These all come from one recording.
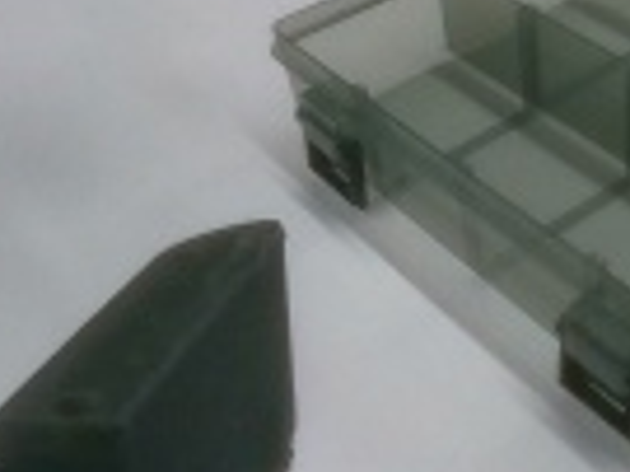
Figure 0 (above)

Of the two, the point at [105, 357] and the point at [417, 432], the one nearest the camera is the point at [105, 357].
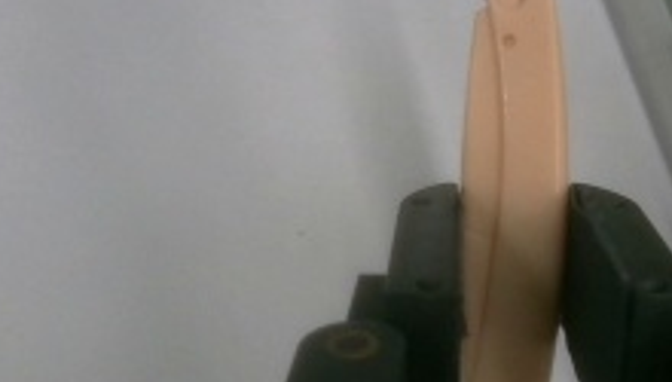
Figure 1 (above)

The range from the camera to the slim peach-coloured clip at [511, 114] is 82 millimetres.
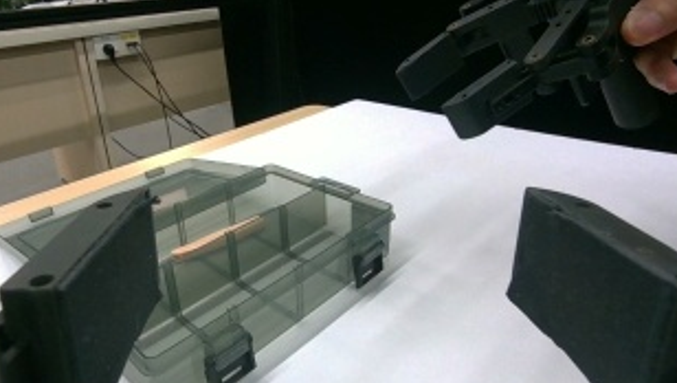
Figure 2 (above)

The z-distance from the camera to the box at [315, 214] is 378 millimetres.
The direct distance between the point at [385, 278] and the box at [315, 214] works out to 79 millimetres.
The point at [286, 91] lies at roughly 1240 millimetres from the camera.
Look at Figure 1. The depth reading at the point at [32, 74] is 174 millimetres.
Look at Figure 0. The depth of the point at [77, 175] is 355 millimetres.
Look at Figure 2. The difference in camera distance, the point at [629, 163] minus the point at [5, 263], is 181 millimetres.
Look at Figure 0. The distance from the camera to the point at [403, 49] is 351 millimetres.
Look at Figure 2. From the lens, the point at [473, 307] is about 308 millimetres away.
